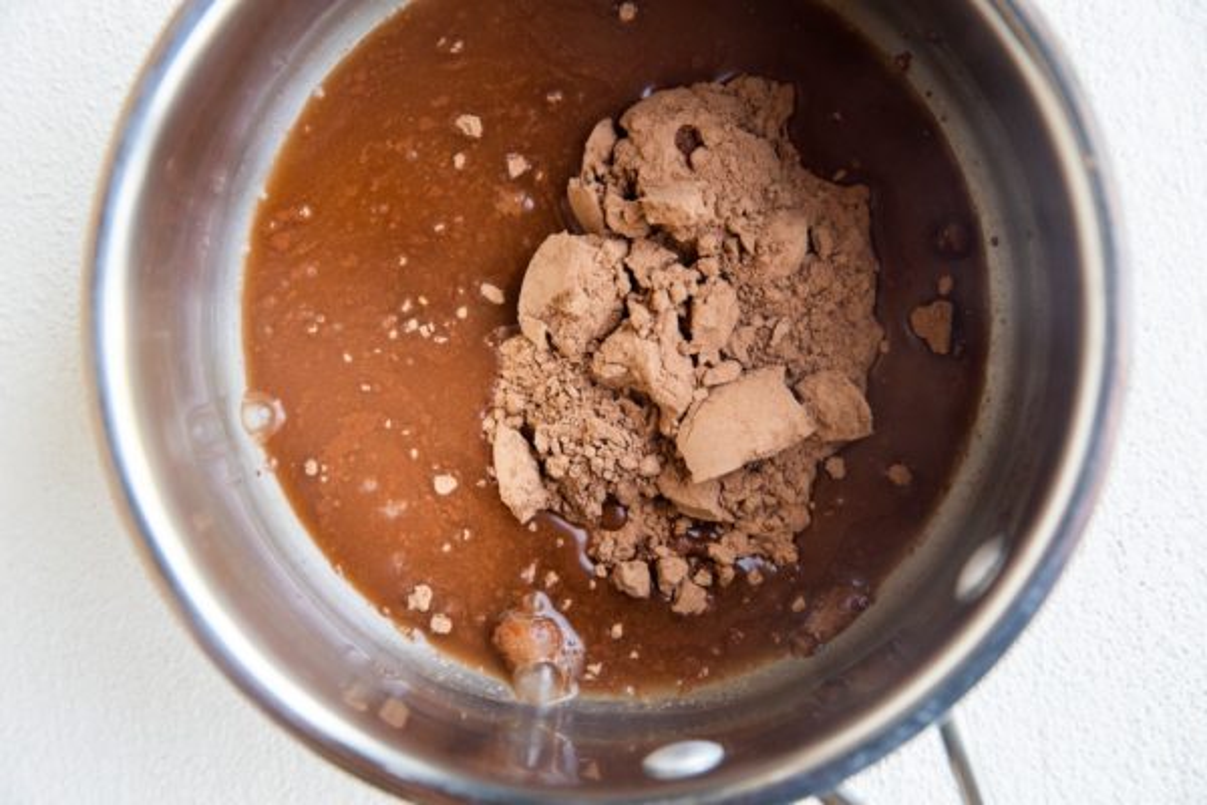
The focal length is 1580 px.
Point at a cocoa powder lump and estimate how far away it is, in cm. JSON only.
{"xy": [688, 343], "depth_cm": 24.0}
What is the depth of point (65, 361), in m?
0.253
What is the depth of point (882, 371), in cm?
25.1
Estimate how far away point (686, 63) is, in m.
0.253
